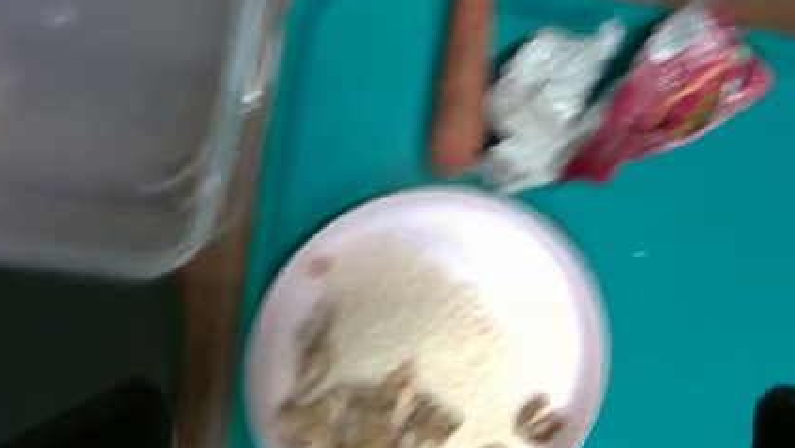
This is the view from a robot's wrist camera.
Q1. What is the distance that the fingertips are from the carrot at (x=459, y=46)?
A1. 23.0 centimeters.

Q2. If I wanted my jaws lined up with the plate at (x=427, y=348), how far would I slide sideways?
A2. Left 1.9 centimeters.

Q3. From the tips of the fingers, how far forward along the approach axis is the plate at (x=427, y=348)?
A3. 18.4 centimeters.

